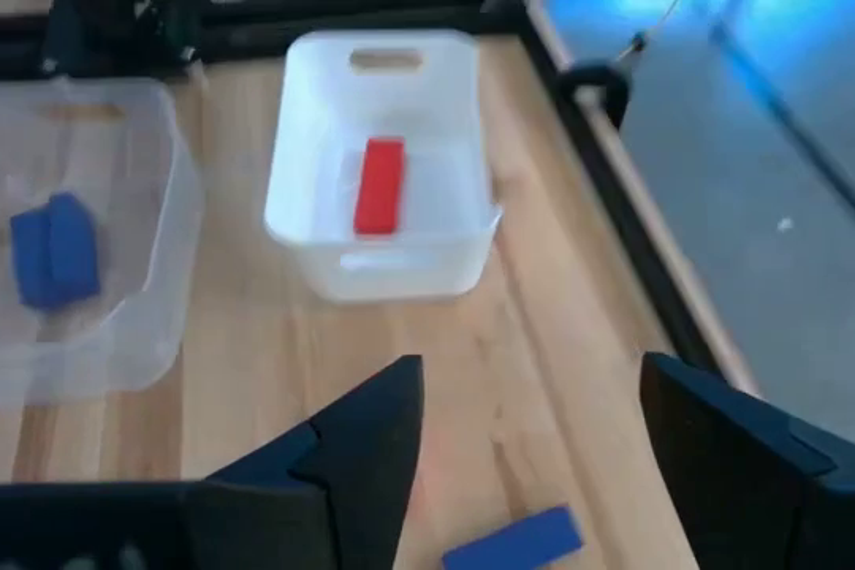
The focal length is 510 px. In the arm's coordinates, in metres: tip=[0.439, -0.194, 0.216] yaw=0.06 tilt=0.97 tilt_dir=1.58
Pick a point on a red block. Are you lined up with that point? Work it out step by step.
Red block: at (382, 182)
Where the gripper would land, going straight down: (478, 535)
Gap right in the image ≈ -0.081 m
Gap up in the image ≈ 0.245 m
Image right, in the arm's axes = (cos(yaw), sin(yaw)) = (cos(0.06), sin(0.06)) = (0.998, 0.060)
Image up, in the arm's axes = (-sin(yaw), cos(yaw)) = (-0.060, 0.998)
Move = gap right × image right + gap up × image up = -0.081 × (0.998, 0.060) + 0.245 × (-0.060, 0.998) = (-0.096, 0.240) m
Target = tip + move = (0.439, -0.194) + (-0.096, 0.240) = (0.343, 0.046) m
Length of the move = √((-0.096)² + 0.240²) = 0.258 m
Lined up (within 0.02 m)? 0.258 ≥ 0.02, so no
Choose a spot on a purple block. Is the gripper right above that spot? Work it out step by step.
Purple block: at (512, 540)
Where the gripper would land, going straight down: (478, 535)
Gap right in the image ≈ 0.019 m
Gap up in the image ≈ -0.002 m
Image right, in the arm's axes = (cos(yaw), sin(yaw)) = (cos(0.06), sin(0.06)) = (0.998, 0.060)
Image up, in the arm's axes = (-sin(yaw), cos(yaw)) = (-0.060, 0.998)
Move = gap right × image right + gap up × image up = 0.019 × (0.998, 0.060) + (-0.002) × (-0.060, 0.998) = (0.019, -0.001) m
Target = tip + move = (0.439, -0.194) + (0.019, -0.001) = (0.458, -0.195) m
Length of the move = √(0.019² + (-0.001)²) = 0.019 m
Lined up (within 0.02 m)? 0.019 < 0.02, so yes
